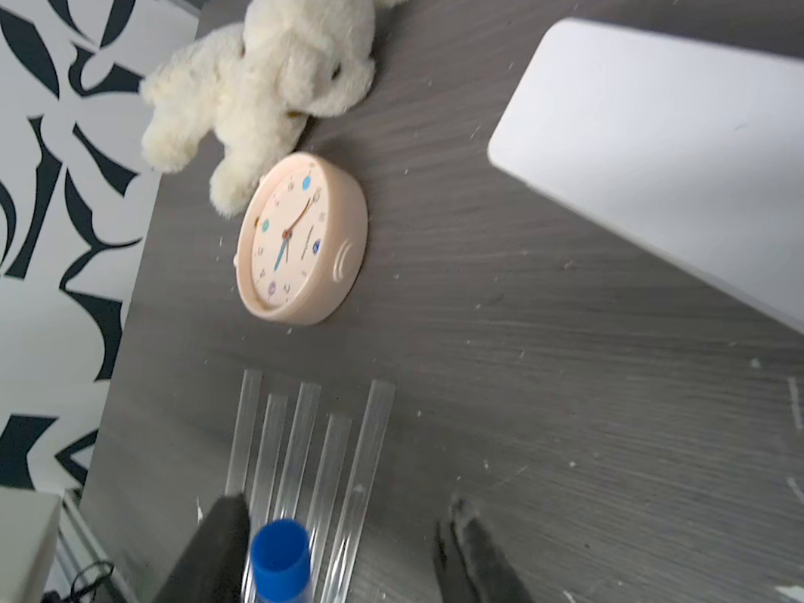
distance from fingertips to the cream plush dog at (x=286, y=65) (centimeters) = 31
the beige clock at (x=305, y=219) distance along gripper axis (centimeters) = 28
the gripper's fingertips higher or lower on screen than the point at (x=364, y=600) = higher
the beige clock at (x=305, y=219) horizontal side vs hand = left
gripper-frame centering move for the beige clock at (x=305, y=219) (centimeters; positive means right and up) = -4, -7
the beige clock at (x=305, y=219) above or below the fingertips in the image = above
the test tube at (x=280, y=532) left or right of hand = left
